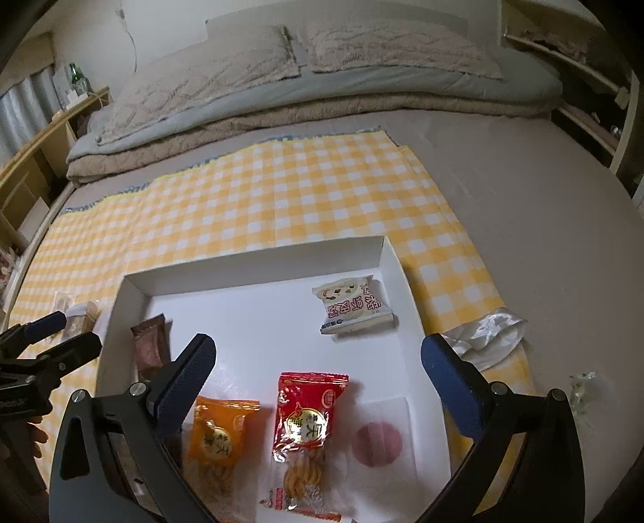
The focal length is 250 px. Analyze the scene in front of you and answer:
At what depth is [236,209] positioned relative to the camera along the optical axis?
34.3cm

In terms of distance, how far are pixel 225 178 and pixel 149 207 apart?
0.539ft

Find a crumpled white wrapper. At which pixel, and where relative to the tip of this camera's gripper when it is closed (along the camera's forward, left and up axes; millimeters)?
(487,330), offset (52, -149, -22)

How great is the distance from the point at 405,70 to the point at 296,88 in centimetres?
31.3

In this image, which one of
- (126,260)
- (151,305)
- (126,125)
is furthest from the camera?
(126,125)

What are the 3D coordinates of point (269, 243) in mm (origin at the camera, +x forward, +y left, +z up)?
(301, 62, 26)

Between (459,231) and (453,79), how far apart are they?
1.940 ft

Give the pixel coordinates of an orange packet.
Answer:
(219, 439)

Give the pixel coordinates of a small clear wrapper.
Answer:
[582, 390]

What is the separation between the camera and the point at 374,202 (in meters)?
0.32

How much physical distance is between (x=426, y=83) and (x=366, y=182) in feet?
1.55

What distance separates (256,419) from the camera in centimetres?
18.1

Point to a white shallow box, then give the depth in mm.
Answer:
[258, 270], 248 mm

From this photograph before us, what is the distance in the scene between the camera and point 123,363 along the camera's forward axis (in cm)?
19.7

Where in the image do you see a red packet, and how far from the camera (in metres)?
[308,419], 0.158 metres

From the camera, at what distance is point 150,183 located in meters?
0.44

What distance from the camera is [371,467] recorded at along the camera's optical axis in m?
0.15

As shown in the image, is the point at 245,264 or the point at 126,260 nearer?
the point at 245,264

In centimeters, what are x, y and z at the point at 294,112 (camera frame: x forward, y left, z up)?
(55.1, 6.4, 38.9)

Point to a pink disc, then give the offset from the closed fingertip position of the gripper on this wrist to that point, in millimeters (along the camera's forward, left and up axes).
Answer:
(378, 443), offset (30, -47, -107)

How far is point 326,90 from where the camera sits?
0.52 meters

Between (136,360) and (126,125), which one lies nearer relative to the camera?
(136,360)

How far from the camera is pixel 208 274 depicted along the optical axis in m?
0.25
